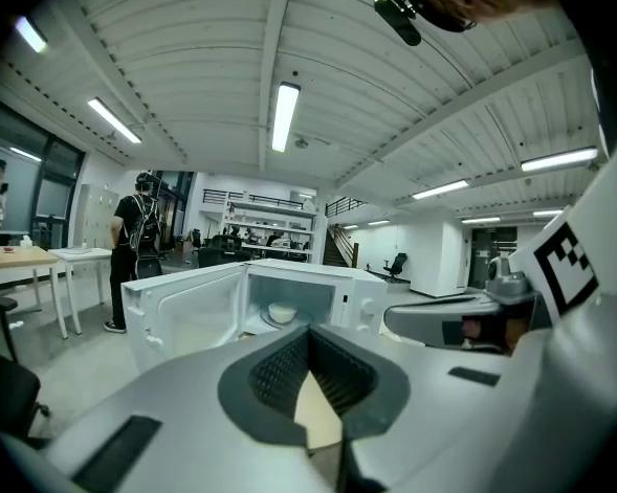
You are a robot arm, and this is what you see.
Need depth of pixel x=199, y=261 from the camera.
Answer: Approximately 1.25 metres.
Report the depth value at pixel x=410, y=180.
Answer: Approximately 3.17 metres.
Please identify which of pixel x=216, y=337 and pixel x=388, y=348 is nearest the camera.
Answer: Pixel x=388, y=348.
